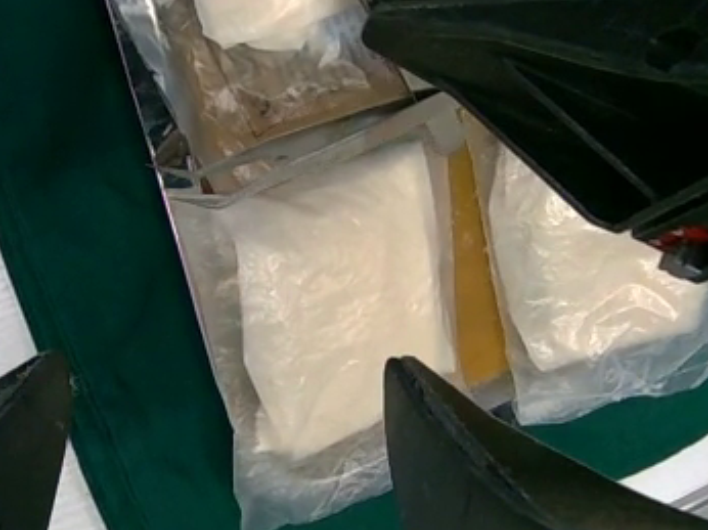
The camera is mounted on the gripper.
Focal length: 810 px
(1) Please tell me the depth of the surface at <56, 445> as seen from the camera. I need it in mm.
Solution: Roughly 134 mm
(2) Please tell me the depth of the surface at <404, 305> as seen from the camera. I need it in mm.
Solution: Roughly 262 mm
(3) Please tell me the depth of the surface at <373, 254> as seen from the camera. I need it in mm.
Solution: Roughly 249 mm
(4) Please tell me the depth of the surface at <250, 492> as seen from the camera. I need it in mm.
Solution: Roughly 261 mm
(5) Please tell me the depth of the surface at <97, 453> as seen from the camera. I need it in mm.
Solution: Roughly 250 mm
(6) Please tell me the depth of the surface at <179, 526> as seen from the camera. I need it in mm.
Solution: Roughly 272 mm
